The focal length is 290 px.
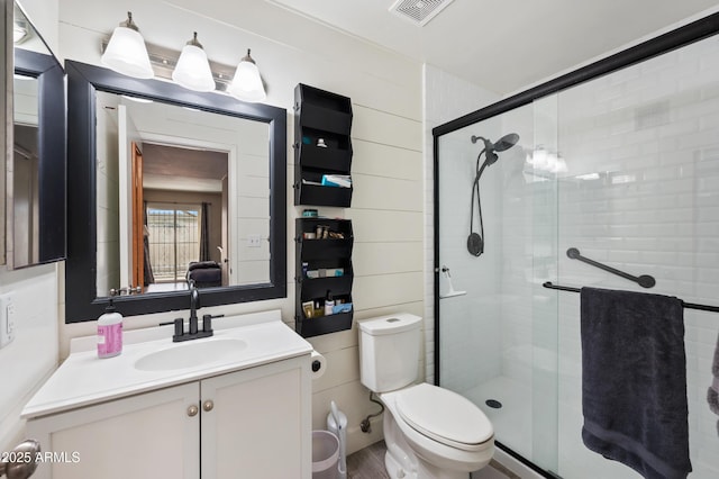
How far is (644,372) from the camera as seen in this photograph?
111 cm

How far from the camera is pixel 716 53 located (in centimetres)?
129

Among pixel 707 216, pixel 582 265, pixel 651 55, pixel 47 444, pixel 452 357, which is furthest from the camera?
pixel 452 357

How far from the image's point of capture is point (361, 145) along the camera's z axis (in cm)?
178

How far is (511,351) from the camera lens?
2113 mm

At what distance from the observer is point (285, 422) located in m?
1.10

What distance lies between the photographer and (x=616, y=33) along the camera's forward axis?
1723 millimetres

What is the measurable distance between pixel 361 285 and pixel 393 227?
433 millimetres

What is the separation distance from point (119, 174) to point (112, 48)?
1.53 ft

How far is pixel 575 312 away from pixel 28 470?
2.22 meters

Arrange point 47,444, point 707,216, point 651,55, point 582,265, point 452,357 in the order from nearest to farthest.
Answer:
point 47,444, point 651,55, point 707,216, point 582,265, point 452,357

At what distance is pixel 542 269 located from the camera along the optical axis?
1682mm

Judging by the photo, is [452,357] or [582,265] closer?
[582,265]

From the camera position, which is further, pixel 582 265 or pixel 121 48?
pixel 582 265

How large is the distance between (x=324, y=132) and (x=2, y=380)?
4.74ft

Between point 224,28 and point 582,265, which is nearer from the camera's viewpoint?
point 224,28

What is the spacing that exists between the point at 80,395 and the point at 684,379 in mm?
1912

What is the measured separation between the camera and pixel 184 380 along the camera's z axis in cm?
92

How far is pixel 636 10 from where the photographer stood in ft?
5.05

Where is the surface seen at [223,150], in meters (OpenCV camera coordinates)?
(-0.67, -0.44, 1.43)

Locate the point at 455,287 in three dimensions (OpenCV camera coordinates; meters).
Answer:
(0.67, 0.33, 2.06)

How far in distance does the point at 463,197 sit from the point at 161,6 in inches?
75.4

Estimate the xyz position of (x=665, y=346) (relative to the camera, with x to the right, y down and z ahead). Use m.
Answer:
(1.10, 0.39, 1.06)
